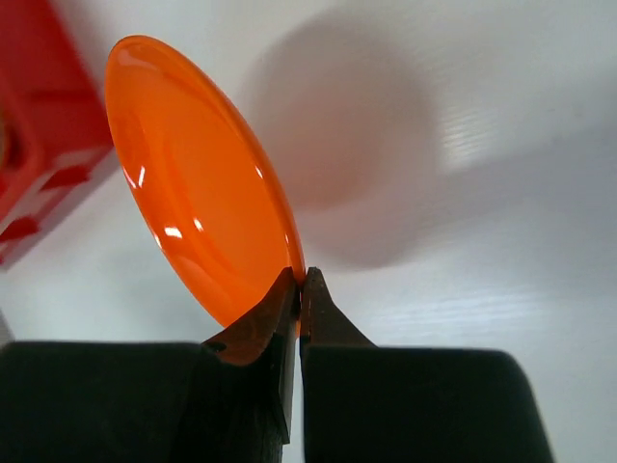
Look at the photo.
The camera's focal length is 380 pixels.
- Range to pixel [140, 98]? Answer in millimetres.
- Estimated at 185 millimeters.
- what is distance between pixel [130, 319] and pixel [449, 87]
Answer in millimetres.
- approx 381 millimeters
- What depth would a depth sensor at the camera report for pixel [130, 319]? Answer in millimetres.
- 402 millimeters from the camera.
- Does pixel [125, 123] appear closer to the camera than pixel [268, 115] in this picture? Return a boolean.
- True
